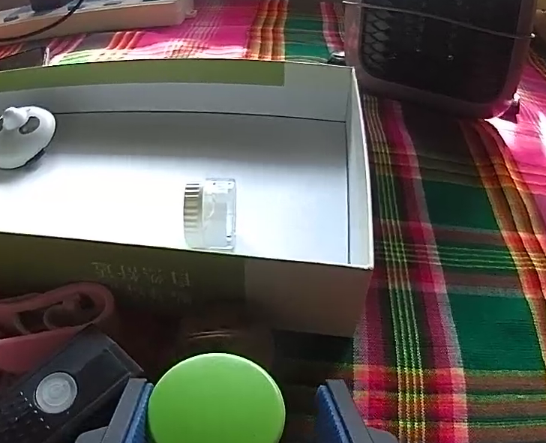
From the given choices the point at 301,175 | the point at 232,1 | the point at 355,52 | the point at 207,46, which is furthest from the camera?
the point at 232,1

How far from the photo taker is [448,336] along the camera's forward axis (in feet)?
0.508

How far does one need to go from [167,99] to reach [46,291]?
14.4cm

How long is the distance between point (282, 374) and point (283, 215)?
0.075 m

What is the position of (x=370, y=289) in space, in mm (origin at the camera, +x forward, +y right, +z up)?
(170, 37, -25)

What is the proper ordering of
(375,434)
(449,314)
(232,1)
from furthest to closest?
(232,1) → (449,314) → (375,434)

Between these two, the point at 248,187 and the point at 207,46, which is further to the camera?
the point at 207,46

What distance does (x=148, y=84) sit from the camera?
0.823 ft

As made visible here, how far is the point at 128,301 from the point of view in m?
0.146

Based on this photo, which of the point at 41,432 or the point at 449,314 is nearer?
the point at 41,432

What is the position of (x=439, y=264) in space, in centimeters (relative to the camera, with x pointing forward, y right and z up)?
(18.2, 6.9, -1.6)

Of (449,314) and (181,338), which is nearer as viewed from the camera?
(181,338)

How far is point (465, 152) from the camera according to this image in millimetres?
249

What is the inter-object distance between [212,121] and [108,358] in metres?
0.165

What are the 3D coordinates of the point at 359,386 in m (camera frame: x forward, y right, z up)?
(0.139, 0.028, -0.052)

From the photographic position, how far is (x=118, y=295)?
145 mm

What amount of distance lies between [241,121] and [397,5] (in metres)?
0.117

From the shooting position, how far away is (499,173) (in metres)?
0.235

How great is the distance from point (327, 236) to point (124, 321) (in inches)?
3.43

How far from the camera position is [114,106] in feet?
0.856

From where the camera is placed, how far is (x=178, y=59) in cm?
24.0

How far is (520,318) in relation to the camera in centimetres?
16.1

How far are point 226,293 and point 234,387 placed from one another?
1.51 inches
